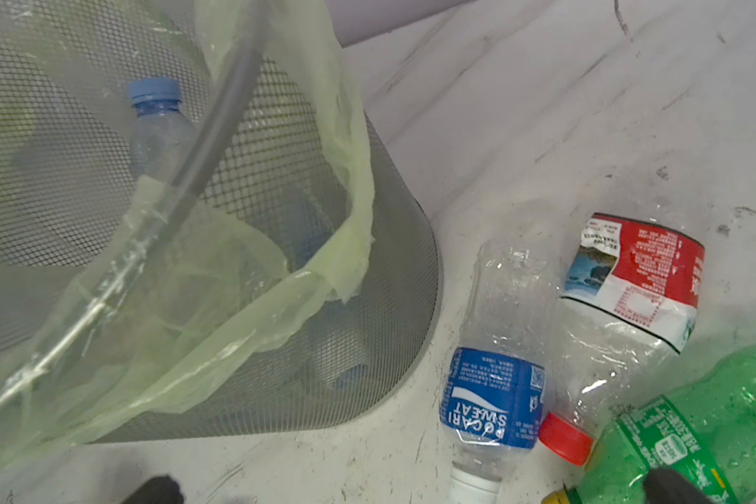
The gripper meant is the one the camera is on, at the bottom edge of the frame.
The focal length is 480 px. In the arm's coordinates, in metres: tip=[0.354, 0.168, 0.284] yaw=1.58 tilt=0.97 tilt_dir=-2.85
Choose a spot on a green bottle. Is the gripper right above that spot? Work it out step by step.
Green bottle: at (719, 430)
Going straight down, the gripper lands at: (563, 482)
Error right in the picture: about 0.088 m
Error up in the picture: about 0.024 m
Picture right, in the arm's axes = (cos(yaw), sin(yaw)) = (cos(1.58), sin(1.58)) = (-0.009, 1.000)
Picture up, in the arm's axes = (-sin(yaw), cos(yaw)) = (-1.000, -0.009)
Move = error right * picture right + error up * picture up = 0.088 * (-0.009, 1.000) + 0.024 * (-1.000, -0.009) = (-0.025, 0.088) m
Goal = tip + move = (0.354, 0.168) + (-0.025, 0.088) = (0.329, 0.256) m
Length of the move = sqrt((-0.025)^2 + 0.088^2) = 0.091 m
Lined up (within 0.02 m)? 0.091 >= 0.02, so no
